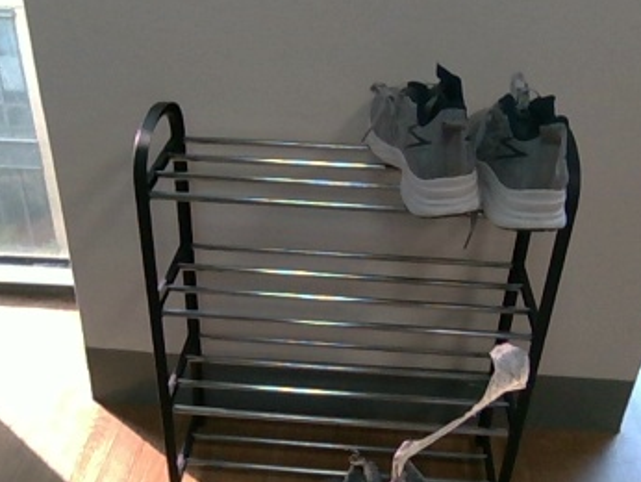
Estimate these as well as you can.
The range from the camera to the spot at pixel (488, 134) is 30.5 inches.
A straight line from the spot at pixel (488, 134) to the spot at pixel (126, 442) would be 29.4 inches long.
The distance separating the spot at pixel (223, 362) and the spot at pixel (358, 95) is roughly 17.5 inches.
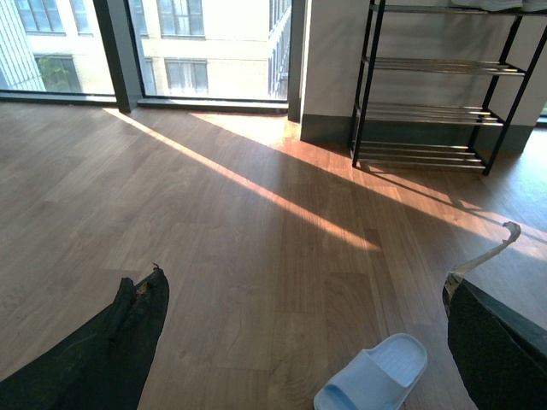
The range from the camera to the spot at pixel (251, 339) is 25.2 inches.
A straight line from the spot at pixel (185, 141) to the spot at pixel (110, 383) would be 54.6 inches long.
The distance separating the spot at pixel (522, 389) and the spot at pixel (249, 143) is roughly 53.1 inches.
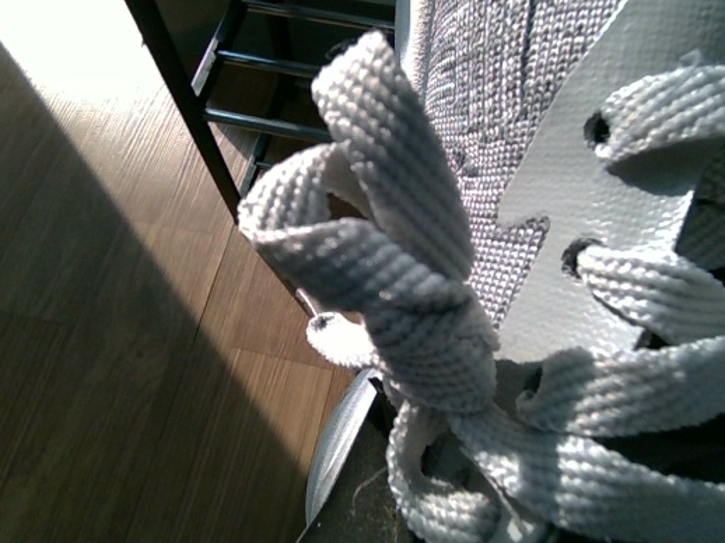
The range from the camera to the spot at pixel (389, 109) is 2.5 inches.
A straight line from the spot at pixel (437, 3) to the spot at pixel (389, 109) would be 2.3 inches long.
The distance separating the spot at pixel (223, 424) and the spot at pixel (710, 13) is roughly 22.3 inches.
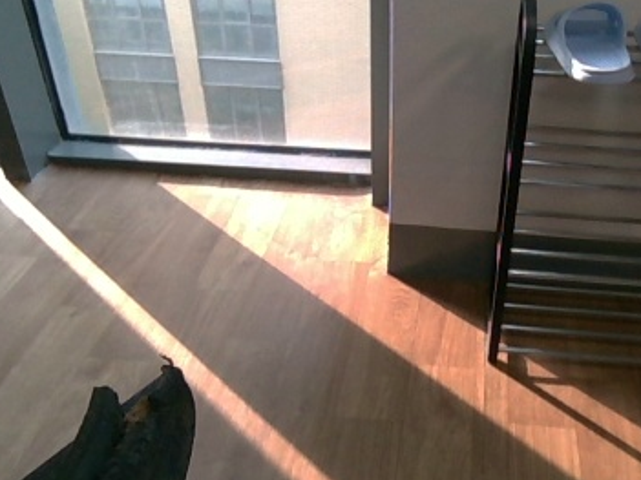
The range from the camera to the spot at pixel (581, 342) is 44.3 inches.
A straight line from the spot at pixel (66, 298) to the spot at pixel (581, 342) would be 34.7 inches long.
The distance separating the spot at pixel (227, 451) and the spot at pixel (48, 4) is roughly 46.2 inches.
